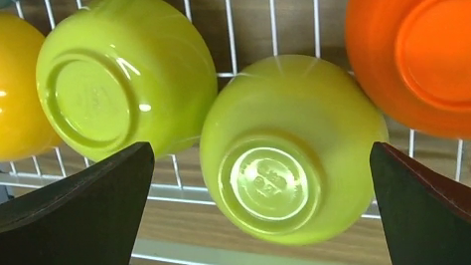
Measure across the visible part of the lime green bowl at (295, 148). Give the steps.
Physical size ≈ 10.3 cm
Opposite edges: (268, 241), (314, 57)
Size in pixels = √((314 − 268)² + (241 − 57)²) = 190 px
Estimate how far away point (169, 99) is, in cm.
21.4
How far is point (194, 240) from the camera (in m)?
0.360
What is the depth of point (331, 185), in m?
0.180
